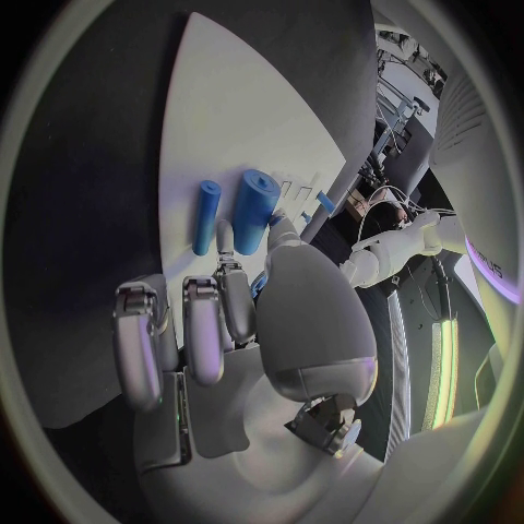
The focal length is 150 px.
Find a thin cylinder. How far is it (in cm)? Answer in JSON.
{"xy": [207, 216], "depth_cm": 9.5}
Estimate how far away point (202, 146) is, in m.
0.072
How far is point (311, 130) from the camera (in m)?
0.130
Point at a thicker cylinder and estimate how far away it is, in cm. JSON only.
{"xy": [254, 211], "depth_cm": 10.9}
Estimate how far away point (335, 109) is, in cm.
13.3
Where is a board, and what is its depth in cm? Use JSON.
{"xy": [217, 121], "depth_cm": 6.8}
